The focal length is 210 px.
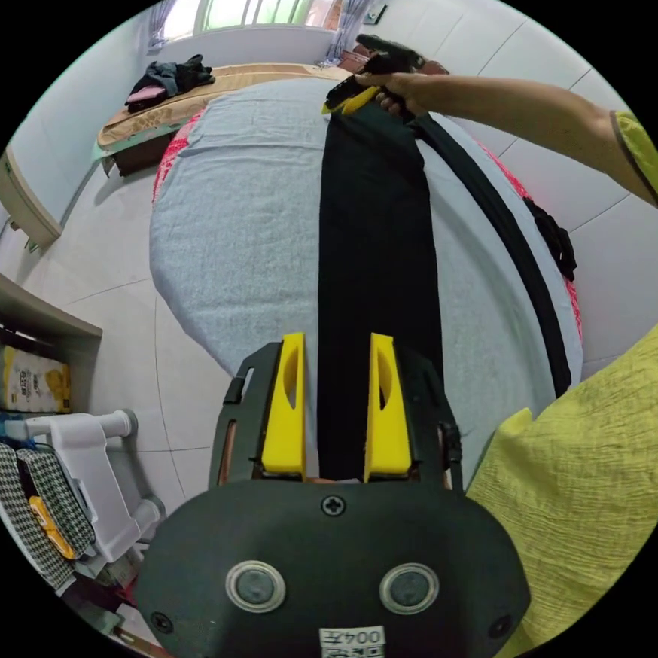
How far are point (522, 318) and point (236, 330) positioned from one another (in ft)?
1.425

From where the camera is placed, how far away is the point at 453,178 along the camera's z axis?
1.138 feet

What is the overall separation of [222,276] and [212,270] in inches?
0.49

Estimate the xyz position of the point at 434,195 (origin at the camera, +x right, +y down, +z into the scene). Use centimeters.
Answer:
(18.1, -23.5, 29.8)

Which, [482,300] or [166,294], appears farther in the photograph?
[482,300]

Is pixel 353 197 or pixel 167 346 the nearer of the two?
pixel 353 197

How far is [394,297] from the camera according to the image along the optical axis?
0.214 metres

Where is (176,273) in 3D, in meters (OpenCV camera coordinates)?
(-0.144, -0.054, 0.167)

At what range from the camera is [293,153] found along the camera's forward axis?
0.246 meters

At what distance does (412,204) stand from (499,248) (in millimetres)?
216

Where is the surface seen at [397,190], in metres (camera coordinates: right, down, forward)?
(0.099, -0.207, 0.266)

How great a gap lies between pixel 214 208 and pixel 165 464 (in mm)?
1117

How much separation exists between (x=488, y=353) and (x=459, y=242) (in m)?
0.173

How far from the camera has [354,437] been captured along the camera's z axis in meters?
0.170

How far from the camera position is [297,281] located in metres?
0.193

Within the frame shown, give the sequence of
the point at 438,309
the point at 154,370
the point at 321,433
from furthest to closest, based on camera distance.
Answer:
the point at 154,370
the point at 438,309
the point at 321,433

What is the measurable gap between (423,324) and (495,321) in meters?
0.148

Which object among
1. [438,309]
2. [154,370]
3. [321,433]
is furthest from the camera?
[154,370]

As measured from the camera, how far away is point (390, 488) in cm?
4.6

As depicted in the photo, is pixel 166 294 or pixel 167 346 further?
pixel 167 346

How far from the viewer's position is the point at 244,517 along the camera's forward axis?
3.9cm

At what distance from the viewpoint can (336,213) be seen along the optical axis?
227mm

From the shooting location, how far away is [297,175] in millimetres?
233
